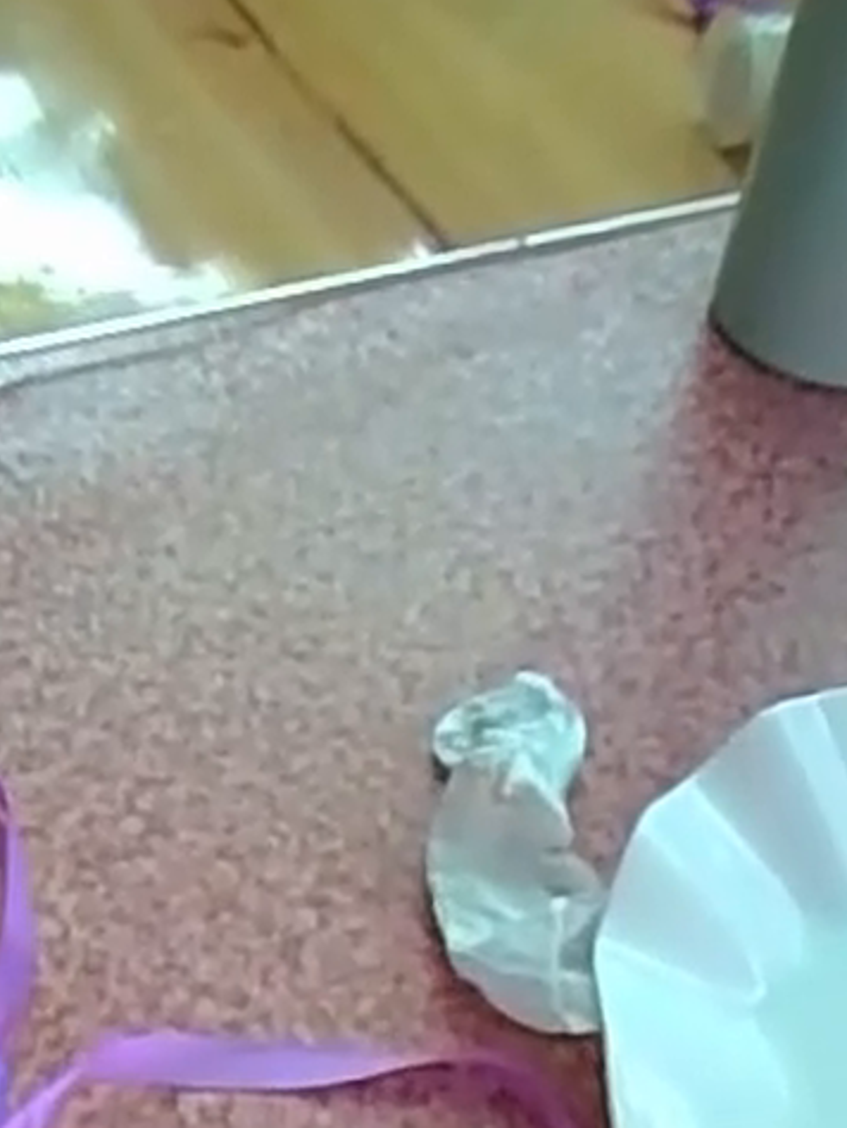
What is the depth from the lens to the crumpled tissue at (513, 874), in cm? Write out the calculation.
Edge pixels: (516, 672), (557, 1035)
Physical span across the line of sight ≈ 8.0 cm
Span in the image = √((557 - 516)² + (1035 - 672)²) = 365 px
Focal length ≈ 1810 px
Distance = focal length · physical span / span in the image = 1810 · 8.0 / 365 = 39.7 cm
